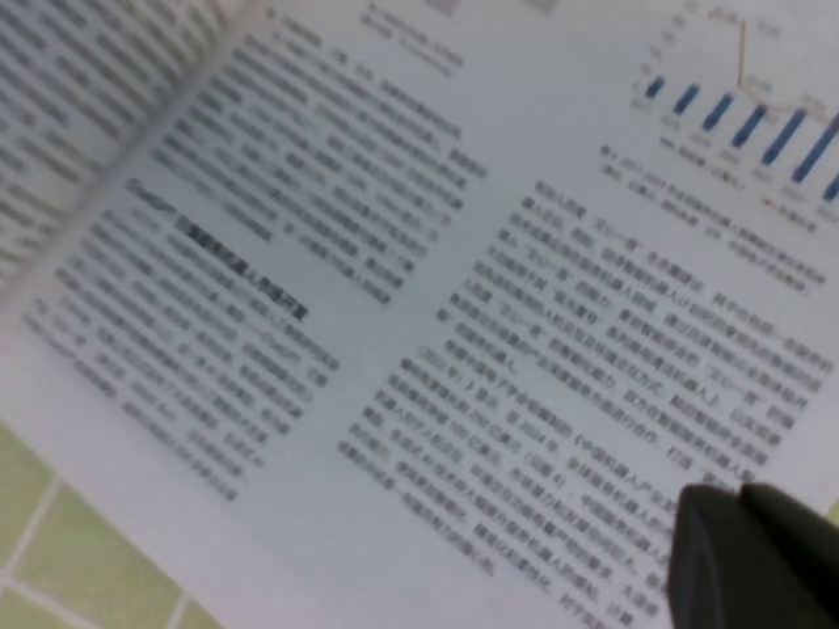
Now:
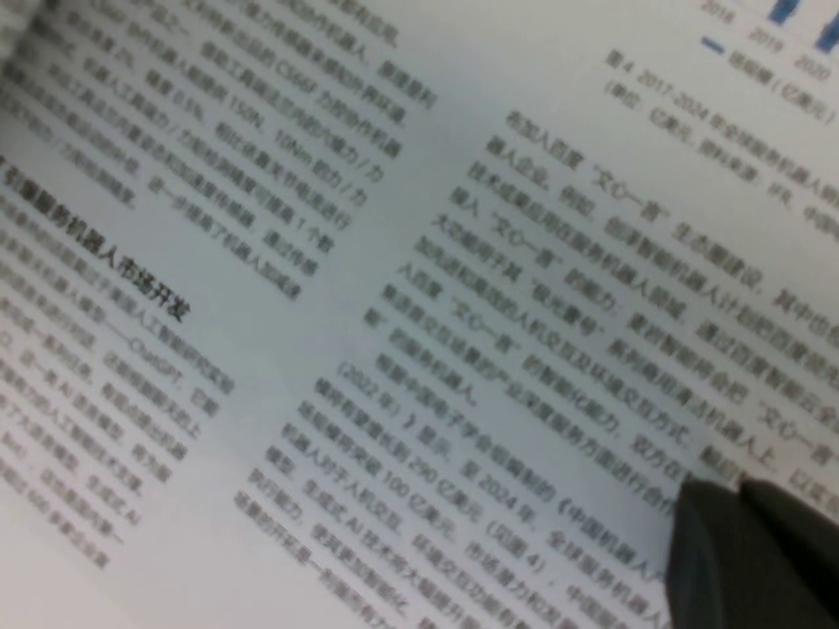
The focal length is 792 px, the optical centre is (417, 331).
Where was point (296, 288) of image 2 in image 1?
[387, 297]
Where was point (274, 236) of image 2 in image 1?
[372, 262]
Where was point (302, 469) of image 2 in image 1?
[389, 422]
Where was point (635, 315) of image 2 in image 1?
[623, 310]
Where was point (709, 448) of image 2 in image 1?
[676, 396]
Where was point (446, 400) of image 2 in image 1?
[495, 370]
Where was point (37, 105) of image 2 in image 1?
[204, 174]
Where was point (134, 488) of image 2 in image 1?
[260, 440]
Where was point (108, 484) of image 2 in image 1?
[240, 438]
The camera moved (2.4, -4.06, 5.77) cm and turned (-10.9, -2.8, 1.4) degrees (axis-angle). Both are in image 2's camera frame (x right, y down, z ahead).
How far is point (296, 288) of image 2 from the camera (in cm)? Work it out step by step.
Match in image 1: (387, 297)
Lens distortion: small
Without the rotation = (387, 297) rotated by (10.9, 2.8, -1.4) degrees = (423, 143)
Shift in y = 143 - 288 = -145 px
Pixels from centre = 143 - 331 = -188 px
Depth = (focal length * move down - pixels from centre * move ahead) / shift = (792 * (-4.06) - (-188) * 5.77) / (-145) = (-3215.52 - (-1084.76)) / (-145) = -2130.76 / (-145) = 14.7 cm
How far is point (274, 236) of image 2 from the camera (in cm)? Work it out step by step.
Match in image 1: (372, 262)
Lens distortion: small
Without the rotation = (372, 262) rotated by (10.9, 2.8, -1.4) degrees = (406, 107)
Shift in x = 406 - 274 = 132 px
Pixels from centre = 406 - 417 = -11 px
Depth = (focal length * move right - pixels from centre * move ahead) / shift = (792 * 2.4 - (-11) * 5.77) / 132 = (1900.8 - (-63.47)) / 132 = 1964.27 / 132 = 14.9 cm
